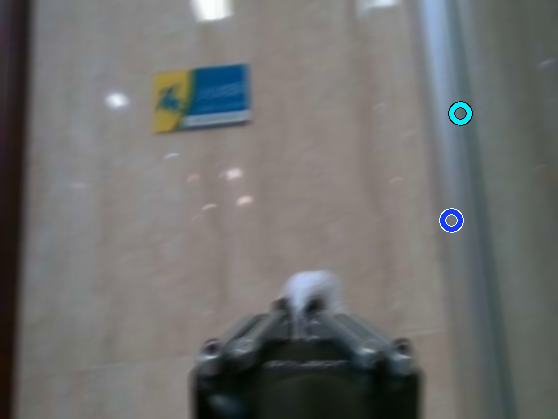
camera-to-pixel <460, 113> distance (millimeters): 361
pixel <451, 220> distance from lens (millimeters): 342
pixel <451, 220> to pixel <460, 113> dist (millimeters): 106
